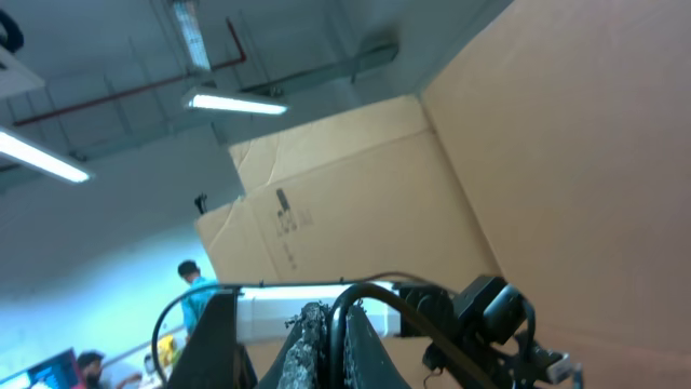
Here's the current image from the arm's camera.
distance camera the spot at pixel (131, 302)
I need it in cm. No need to be exact.

377 cm

Work out how far the spot at pixel (315, 247) is from the camera's viewpoint. I need it in cm. No need to be exact.

101 cm

The spot at pixel (248, 102) — depth in cm? No need to be exact.

366 cm

I'm wondering how far the spot at pixel (290, 246) is from the spot at pixel (357, 54). I need it in cm. No need to be exact.

327 cm

Distance of the spot at pixel (357, 54) from the lens in cm? No need to be exact.

379 cm

Is the camera closer to the spot at pixel (290, 246) than to the spot at pixel (135, 284)? Write 1 for yes and 0 for no.

1

Under 100 cm from the camera, the spot at pixel (623, 239)? Write 1 for yes and 0 for no.

1

